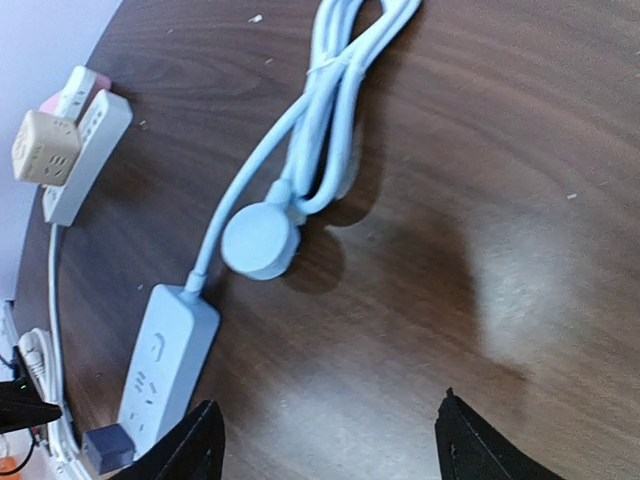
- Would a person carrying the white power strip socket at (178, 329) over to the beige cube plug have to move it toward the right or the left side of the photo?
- Left
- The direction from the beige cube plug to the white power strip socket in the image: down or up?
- Down
